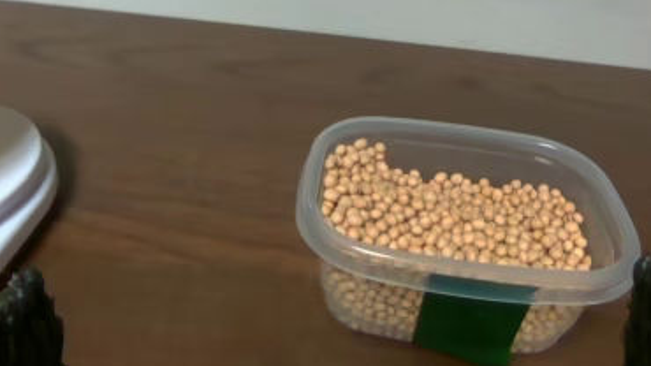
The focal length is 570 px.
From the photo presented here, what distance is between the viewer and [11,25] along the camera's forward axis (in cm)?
58.4

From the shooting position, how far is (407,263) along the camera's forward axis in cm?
24.2

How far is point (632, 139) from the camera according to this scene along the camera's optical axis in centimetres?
46.3

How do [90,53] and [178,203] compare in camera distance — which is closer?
[178,203]

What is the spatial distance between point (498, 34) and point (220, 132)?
1.031 ft

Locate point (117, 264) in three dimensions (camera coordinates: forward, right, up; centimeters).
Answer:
(33.0, -11.8, -4.6)

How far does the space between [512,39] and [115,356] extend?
477 millimetres

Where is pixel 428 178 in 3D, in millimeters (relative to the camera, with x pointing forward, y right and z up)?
(322, 58, 3)

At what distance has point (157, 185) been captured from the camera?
0.388 metres

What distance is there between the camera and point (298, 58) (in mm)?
553

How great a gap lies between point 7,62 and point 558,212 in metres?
0.481

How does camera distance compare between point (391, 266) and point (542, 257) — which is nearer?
point (391, 266)

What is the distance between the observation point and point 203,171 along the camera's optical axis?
40.2 centimetres

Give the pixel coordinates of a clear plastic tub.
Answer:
(468, 289)

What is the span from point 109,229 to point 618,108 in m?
0.435

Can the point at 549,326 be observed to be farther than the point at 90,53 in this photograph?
No

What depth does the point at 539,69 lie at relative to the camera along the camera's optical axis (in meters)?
0.562

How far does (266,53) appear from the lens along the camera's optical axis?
1.826 ft
